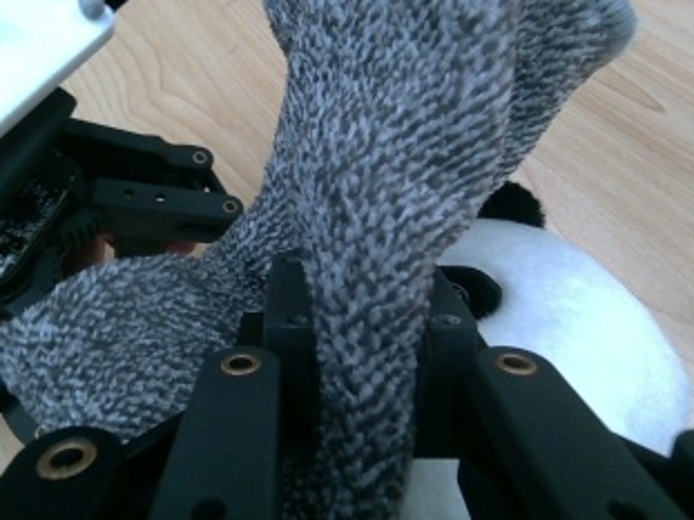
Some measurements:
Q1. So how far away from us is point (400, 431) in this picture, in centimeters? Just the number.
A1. 7.7

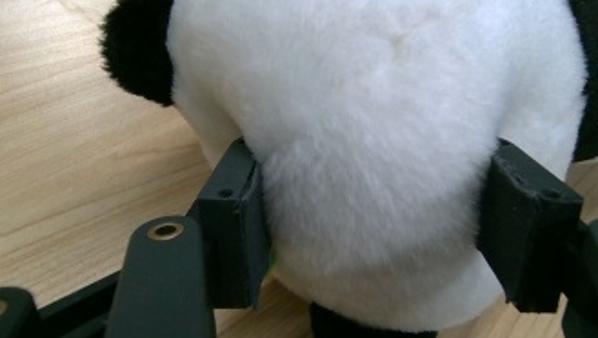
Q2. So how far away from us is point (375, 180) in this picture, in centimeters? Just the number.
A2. 9.2

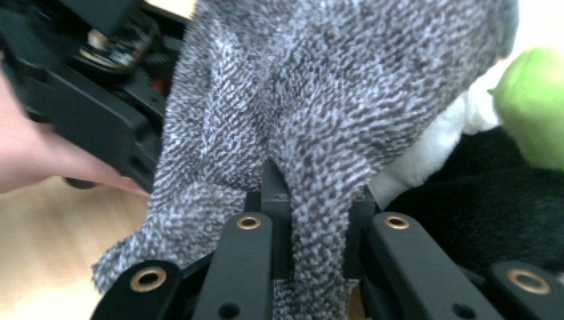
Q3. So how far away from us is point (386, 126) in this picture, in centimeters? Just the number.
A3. 7.4

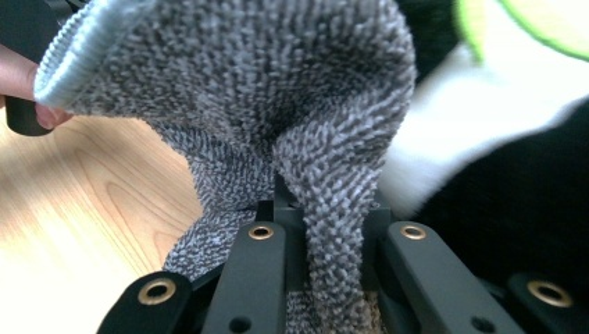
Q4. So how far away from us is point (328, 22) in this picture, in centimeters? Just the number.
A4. 6.2

